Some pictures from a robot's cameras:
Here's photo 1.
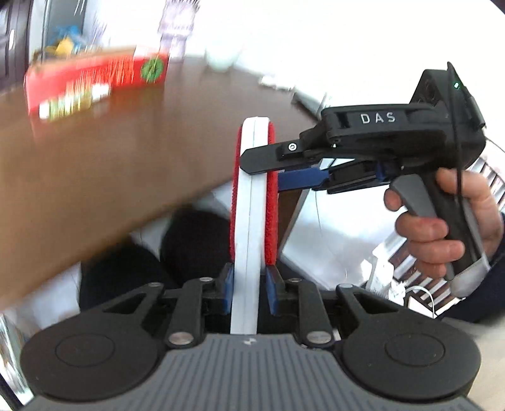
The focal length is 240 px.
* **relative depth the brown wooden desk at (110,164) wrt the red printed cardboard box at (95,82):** -10 centimetres
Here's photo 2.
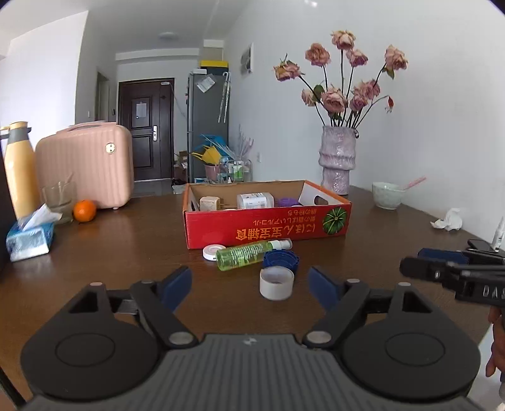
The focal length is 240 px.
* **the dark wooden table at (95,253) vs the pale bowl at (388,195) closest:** The dark wooden table
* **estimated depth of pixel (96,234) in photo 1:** 17 centimetres
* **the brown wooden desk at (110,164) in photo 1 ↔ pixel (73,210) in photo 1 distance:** 8 centimetres
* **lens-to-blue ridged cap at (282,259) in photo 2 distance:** 34 centimetres
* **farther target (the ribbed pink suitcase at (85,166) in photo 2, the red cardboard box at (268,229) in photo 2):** The ribbed pink suitcase
